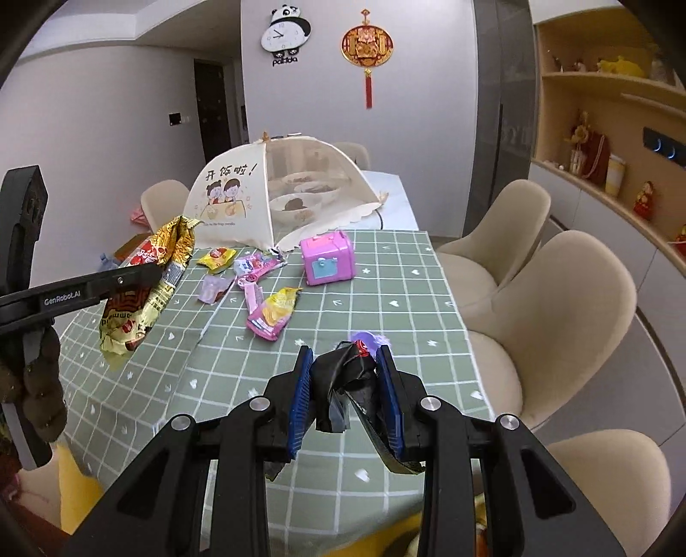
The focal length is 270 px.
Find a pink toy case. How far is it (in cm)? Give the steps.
Location: (328, 257)
Endpoints: (303, 263), (353, 253)
Size in pixels = √((353 − 303)² + (263 − 253)²) = 51 px
Actual size ≈ 8.8 cm
Distance from the camera = focal length × actual size / size in pixels = 270 × 8.8 / 51 = 46.6 cm
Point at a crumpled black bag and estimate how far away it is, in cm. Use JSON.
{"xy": [347, 381], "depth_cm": 10.0}
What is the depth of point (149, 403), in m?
0.284
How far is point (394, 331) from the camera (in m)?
0.397
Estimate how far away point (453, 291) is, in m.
0.962
